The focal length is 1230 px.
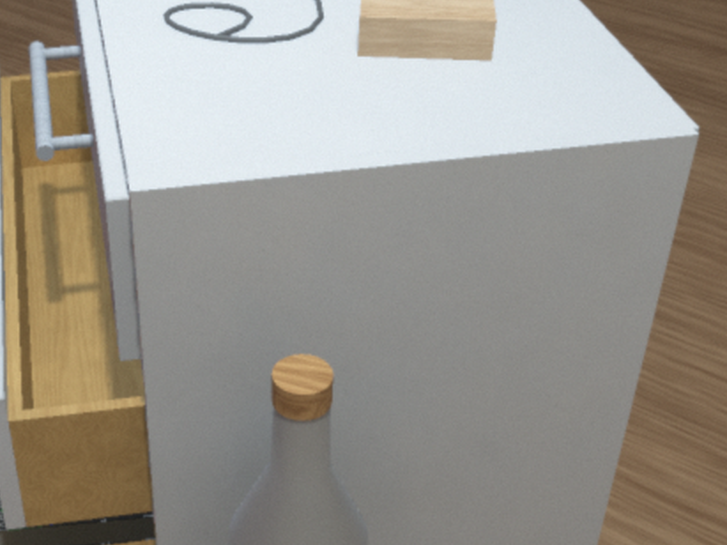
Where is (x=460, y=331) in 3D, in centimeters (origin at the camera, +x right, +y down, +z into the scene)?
(5.2, 3.3, 68.4)

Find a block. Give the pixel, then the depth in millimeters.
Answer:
[427,22], 688 millimeters

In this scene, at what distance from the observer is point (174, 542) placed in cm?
73.0

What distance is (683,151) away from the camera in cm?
64.7

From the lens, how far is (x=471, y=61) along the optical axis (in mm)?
701

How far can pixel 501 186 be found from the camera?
0.63 meters

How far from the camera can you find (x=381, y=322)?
2.185 feet

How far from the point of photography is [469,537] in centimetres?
79.0

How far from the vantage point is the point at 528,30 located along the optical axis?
734mm

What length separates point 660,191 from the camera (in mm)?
659
